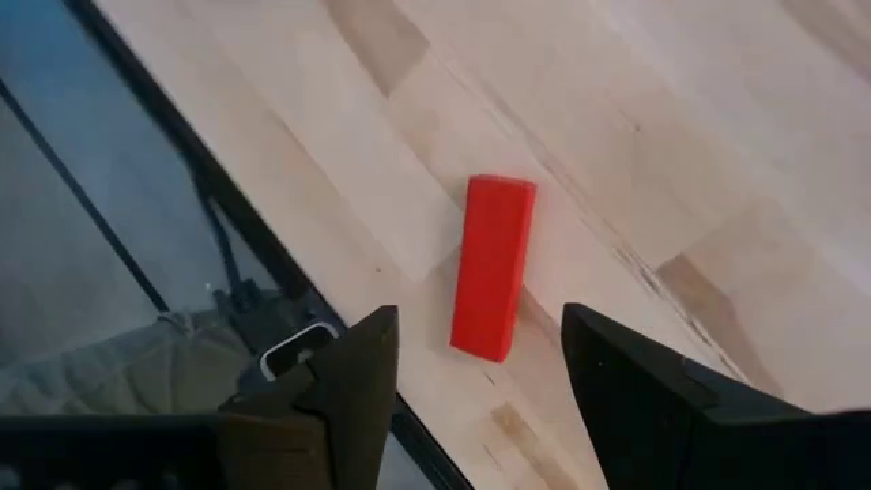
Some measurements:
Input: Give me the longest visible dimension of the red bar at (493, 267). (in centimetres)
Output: 7.6 centimetres
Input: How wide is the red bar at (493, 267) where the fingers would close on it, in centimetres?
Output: 2.6 centimetres
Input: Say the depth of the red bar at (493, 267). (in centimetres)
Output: 17.8 centimetres
